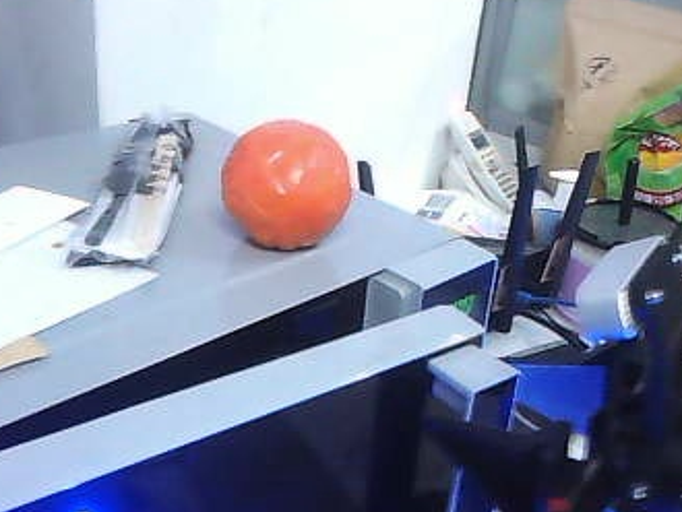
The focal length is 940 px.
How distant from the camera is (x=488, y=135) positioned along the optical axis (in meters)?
1.368

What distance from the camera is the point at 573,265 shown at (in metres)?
1.015

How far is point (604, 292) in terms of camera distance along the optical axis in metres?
0.376

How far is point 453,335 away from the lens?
424 mm

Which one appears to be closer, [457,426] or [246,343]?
[457,426]

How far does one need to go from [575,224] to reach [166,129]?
19.46 inches

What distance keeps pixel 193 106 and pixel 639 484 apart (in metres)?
0.634

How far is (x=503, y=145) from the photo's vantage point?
136.7 centimetres

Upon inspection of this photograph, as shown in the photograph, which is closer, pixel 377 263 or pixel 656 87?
pixel 377 263

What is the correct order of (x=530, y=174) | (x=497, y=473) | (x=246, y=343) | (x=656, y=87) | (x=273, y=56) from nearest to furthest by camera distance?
1. (x=497, y=473)
2. (x=246, y=343)
3. (x=530, y=174)
4. (x=273, y=56)
5. (x=656, y=87)

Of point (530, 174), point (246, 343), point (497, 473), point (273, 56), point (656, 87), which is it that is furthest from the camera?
point (656, 87)

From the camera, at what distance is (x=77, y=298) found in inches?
19.04

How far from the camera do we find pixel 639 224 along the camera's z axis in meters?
1.081

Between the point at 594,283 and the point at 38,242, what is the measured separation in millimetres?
311

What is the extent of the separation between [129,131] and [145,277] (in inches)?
8.85

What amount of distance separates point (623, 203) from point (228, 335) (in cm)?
72.7

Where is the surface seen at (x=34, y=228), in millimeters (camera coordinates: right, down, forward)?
(-175, -16, 545)

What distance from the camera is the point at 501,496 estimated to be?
411 mm

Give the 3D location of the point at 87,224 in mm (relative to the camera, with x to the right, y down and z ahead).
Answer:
(-146, -18, 551)

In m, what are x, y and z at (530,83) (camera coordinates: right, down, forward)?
(0.288, -0.263, 1.419)

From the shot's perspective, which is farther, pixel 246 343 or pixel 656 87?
pixel 656 87

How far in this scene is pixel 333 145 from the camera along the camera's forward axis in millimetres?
540

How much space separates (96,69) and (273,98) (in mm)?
227
